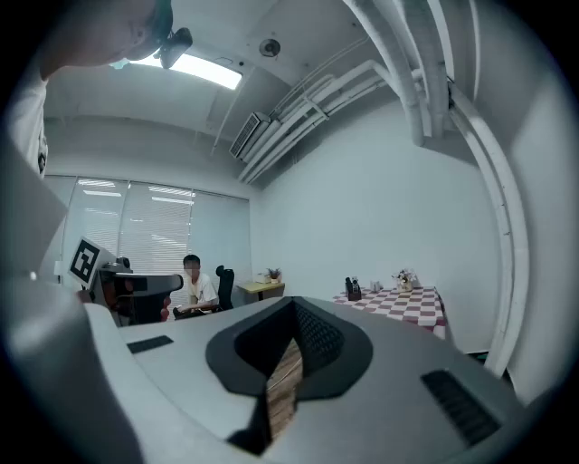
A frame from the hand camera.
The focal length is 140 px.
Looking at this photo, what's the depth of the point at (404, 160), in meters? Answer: ~0.988 meters
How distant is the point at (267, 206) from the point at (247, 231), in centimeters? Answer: ~63.3 centimeters
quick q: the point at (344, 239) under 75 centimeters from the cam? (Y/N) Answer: N
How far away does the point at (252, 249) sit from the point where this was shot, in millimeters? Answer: ~2541 millimeters
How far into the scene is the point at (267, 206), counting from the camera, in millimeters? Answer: ~2678 millimeters
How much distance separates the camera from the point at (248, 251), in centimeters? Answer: ~250.0 centimeters
